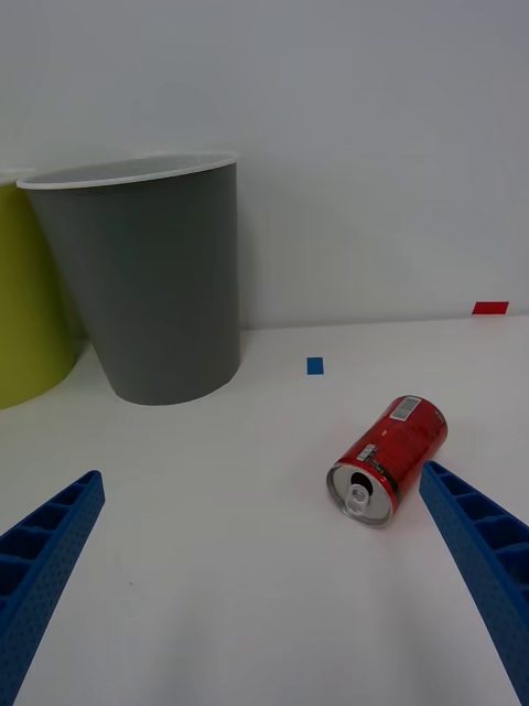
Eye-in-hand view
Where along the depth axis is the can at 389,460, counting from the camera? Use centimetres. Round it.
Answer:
30
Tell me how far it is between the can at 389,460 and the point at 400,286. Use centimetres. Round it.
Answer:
33
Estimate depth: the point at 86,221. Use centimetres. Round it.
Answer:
35
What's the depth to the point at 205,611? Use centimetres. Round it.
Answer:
27
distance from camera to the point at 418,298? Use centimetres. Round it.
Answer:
58
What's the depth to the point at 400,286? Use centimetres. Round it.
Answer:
57
